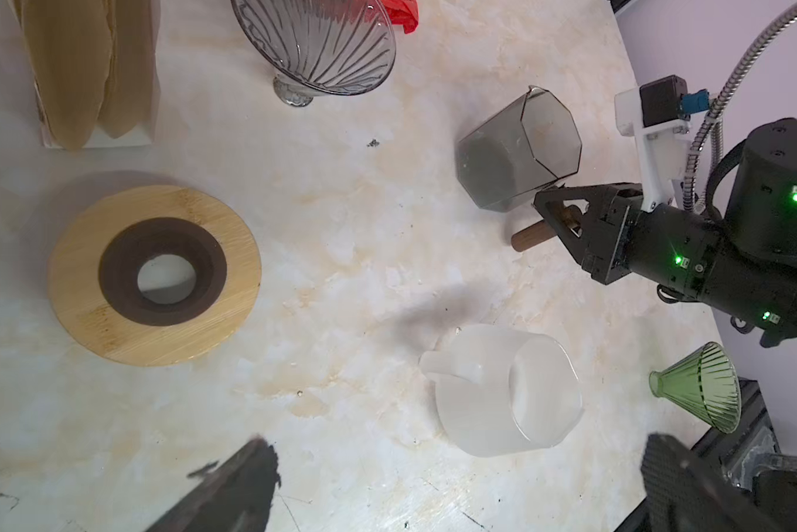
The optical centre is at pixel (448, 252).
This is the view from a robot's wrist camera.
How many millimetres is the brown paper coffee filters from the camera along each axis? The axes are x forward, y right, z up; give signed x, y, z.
199, -196, 100

